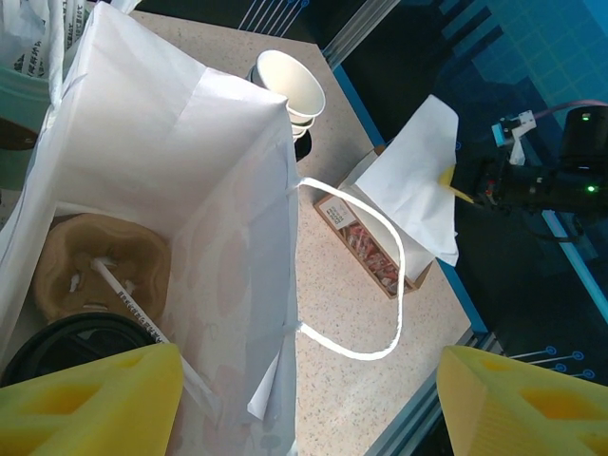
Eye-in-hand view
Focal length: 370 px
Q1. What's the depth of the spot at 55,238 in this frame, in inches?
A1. ~12.4 inches.

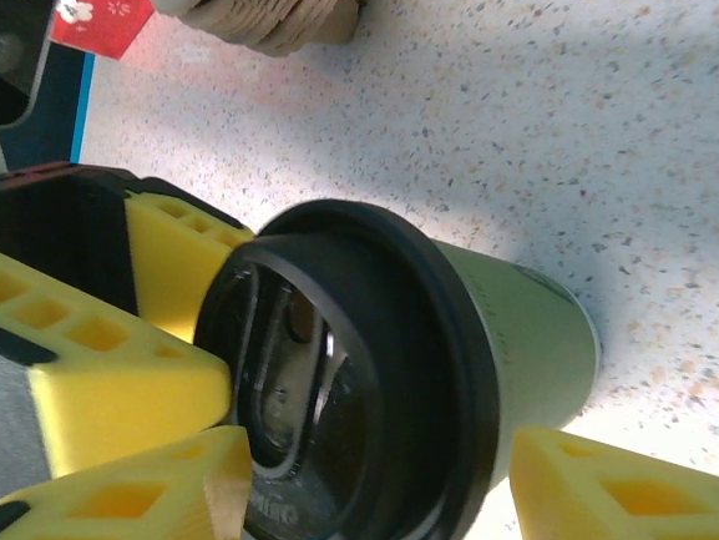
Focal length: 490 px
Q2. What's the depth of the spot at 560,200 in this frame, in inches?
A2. ~7.2 inches.

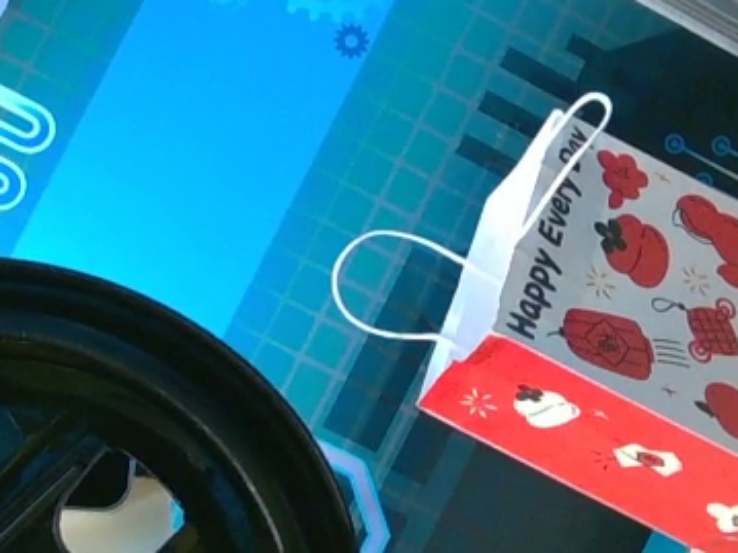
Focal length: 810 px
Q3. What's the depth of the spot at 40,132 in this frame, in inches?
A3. ~26.3 inches.

